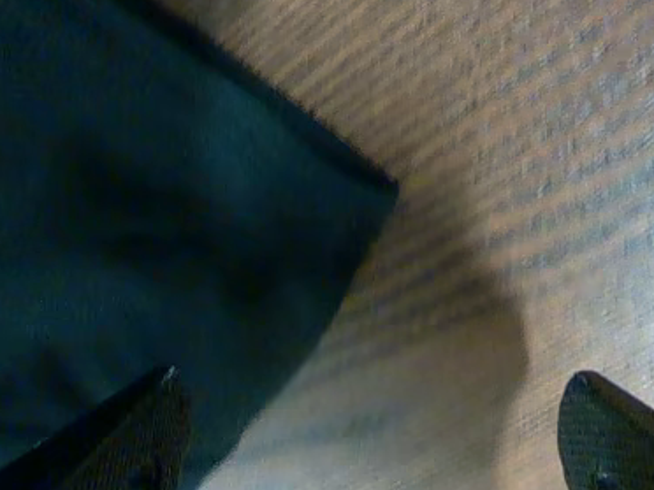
How far off is the black fabric located at (99,220) from the hand's fingertips?
(1) 6.3 inches (2) 13.1 inches (3) 3.0 inches
(3) 3.0 inches
